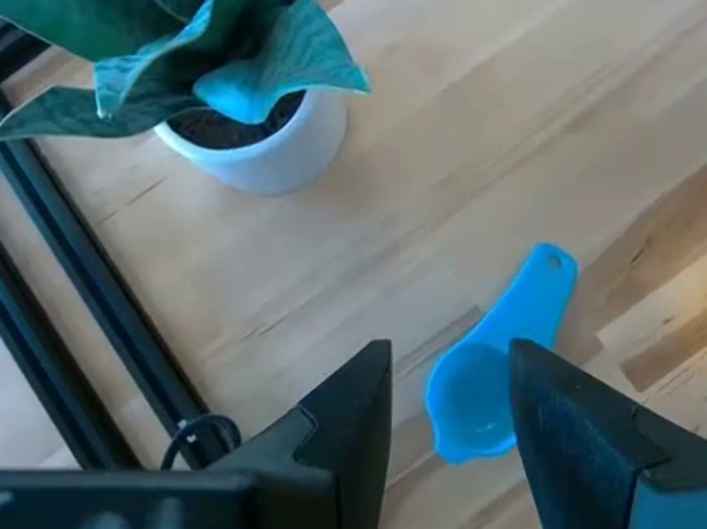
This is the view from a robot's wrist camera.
Q1. Does a push to the right in the image carry the green plant near (246,138) away from or toward the teal cup near (490,388)?
A1. Toward

Q2. If this image were mirrored left-to-right, would the teal cup near (490,388) then be to the left or right of the green plant near (246,138)?
A2. Left

